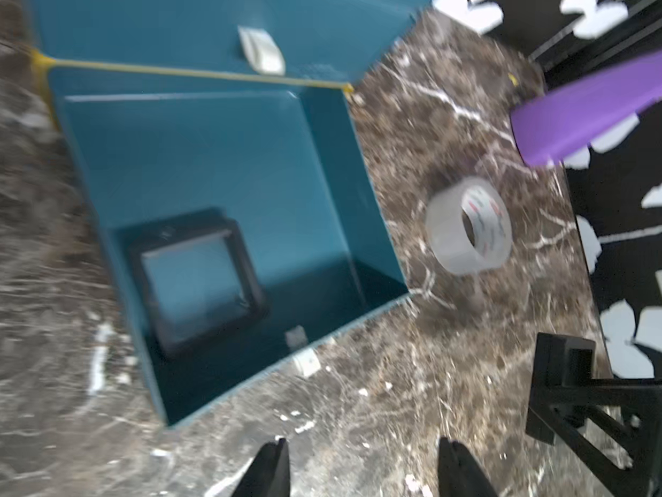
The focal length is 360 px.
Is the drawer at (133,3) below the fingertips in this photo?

No.

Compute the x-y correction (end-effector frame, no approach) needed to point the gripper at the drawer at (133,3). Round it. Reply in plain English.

Adjust 10 cm left and 11 cm up.

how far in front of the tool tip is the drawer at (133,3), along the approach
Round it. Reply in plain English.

12 cm forward.

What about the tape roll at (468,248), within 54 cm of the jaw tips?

yes

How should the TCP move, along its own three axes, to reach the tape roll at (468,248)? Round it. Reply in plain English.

Move 10 cm right, 8 cm down and 28 cm forward.

